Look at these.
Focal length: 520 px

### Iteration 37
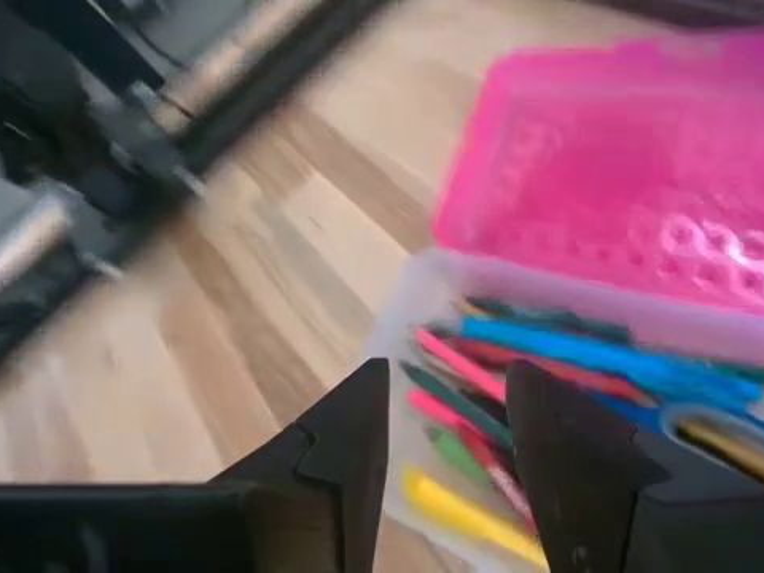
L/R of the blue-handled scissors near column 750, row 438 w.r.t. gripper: right

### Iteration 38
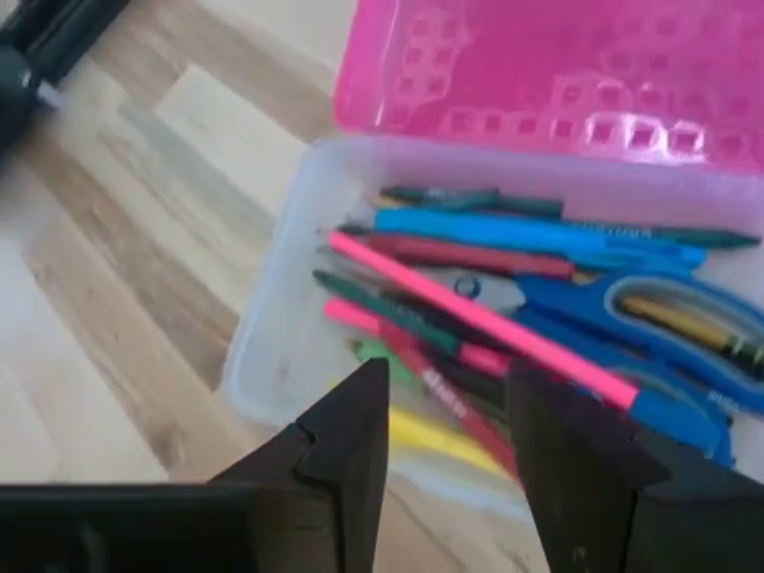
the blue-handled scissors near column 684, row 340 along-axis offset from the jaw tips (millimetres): 64
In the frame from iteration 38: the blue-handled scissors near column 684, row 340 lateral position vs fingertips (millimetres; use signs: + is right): 88
